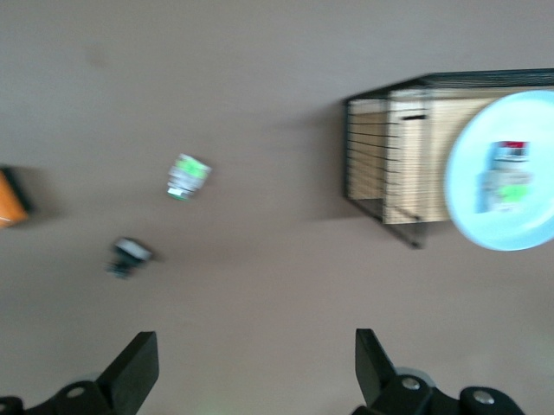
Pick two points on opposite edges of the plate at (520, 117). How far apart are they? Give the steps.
Physical size ≈ 17.7 cm
Edge pixels: (499, 99), (499, 250)
Size in pixels = 250 - 99 = 151 px
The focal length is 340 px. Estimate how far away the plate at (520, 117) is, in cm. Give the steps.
Depth = focal length * physical size / size in pixels = 340 * 17.7 / 151 = 39.9 cm
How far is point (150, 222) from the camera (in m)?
0.531
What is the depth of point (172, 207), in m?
0.529
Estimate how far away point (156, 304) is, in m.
0.569
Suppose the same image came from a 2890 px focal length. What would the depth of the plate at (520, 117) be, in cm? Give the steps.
Depth = focal length * physical size / size in pixels = 2890 * 17.7 / 151 = 338.8 cm
